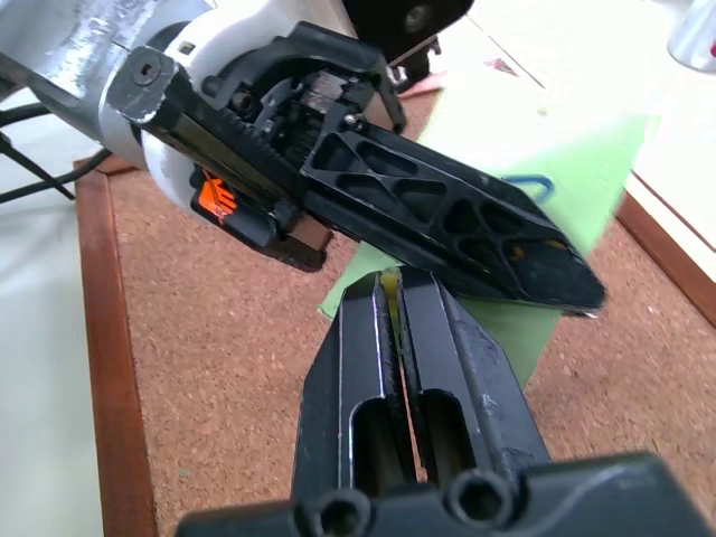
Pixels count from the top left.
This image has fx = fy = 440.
Question: I want to know how far the spot at pixel 184,452 is from the camera.
Answer: about 180 mm

Question: Identify the one closer to the camera: the spot at pixel 235,461 or the spot at pixel 41,238.
Answer: the spot at pixel 235,461

Question: is the spot at pixel 154,86 more distant from the lens than the spot at pixel 166,515
Answer: no

